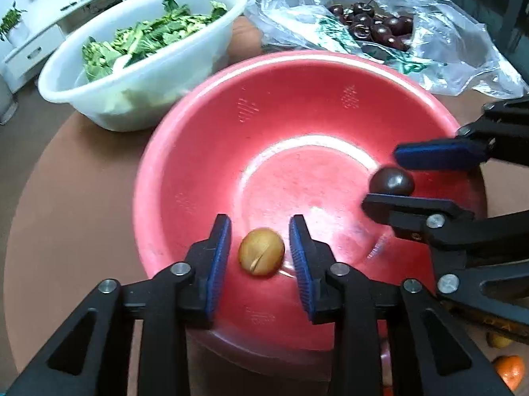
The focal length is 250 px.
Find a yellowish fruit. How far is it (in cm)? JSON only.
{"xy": [261, 252], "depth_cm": 13.5}
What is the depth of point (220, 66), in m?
0.232
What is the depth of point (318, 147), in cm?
19.2
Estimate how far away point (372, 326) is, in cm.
5.0
